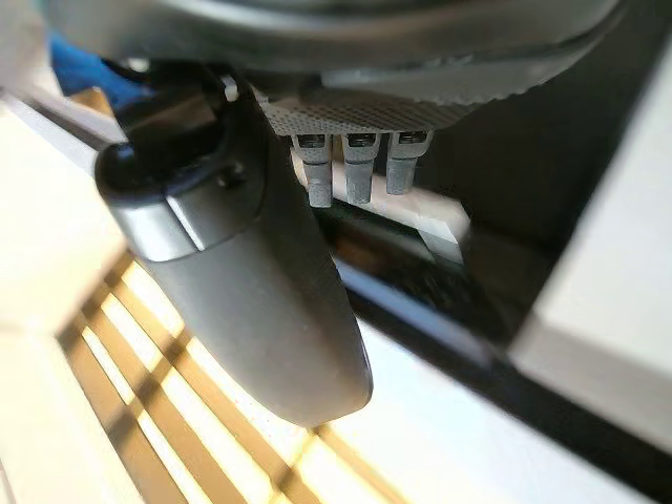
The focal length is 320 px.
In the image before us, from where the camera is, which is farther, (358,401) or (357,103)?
(358,401)

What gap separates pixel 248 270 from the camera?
0.061m

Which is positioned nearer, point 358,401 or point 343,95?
point 343,95

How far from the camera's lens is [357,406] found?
105 millimetres

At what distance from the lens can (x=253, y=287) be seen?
0.208ft

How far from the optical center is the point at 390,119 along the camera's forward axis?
7.4 centimetres

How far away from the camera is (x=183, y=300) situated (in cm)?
6.6

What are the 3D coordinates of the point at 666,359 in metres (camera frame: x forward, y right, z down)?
(0.198, 0.210, 0.061)

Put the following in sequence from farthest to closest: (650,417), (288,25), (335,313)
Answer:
(650,417) → (335,313) → (288,25)

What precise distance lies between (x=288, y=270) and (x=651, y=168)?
288 mm

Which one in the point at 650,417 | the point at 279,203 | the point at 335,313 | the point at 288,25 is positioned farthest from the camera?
the point at 650,417

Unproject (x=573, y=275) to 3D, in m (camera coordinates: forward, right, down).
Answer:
(0.229, 0.172, 0.009)

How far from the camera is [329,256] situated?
0.268ft

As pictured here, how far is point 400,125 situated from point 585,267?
0.224 m

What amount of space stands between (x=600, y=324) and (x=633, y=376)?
35mm

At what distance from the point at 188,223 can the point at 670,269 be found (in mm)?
290

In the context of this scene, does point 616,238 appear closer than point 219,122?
No

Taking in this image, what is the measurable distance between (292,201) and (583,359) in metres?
0.244

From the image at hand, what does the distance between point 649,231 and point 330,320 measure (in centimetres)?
25.9

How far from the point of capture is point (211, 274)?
0.198 feet

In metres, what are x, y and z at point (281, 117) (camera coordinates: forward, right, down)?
(0.075, -0.013, -0.035)

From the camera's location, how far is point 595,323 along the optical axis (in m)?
0.217

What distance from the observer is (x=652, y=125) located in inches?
8.75
